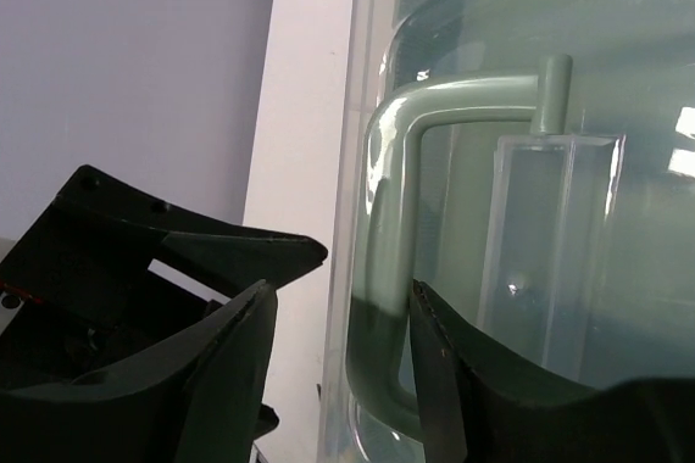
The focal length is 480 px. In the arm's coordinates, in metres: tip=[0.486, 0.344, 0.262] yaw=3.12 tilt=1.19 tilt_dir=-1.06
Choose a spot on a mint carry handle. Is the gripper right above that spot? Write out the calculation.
Mint carry handle: pixel (385, 244)
Going straight down, the gripper lands at: (362, 289)
Gap right in the picture ≈ 0.008 m
Gap up in the picture ≈ 0.014 m
Picture right, in the arm's axes = (cos(yaw), sin(yaw)) = (cos(3.12), sin(3.12)) = (-1.000, 0.022)
Picture up, in the arm's axes = (-sin(yaw), cos(yaw)) = (-0.022, -1.000)
Move = gap right * picture right + gap up * picture up = 0.008 * (-1.000, 0.022) + 0.014 * (-0.022, -1.000) = (-0.008, -0.014) m
Goal = tip + move = (0.486, 0.344) + (-0.008, -0.014) = (0.478, 0.330) m
Distance to move = sqrt((-0.008)^2 + (-0.014)^2) = 0.016 m
Lined up (within 0.02 m)? 0.016 < 0.02, so yes
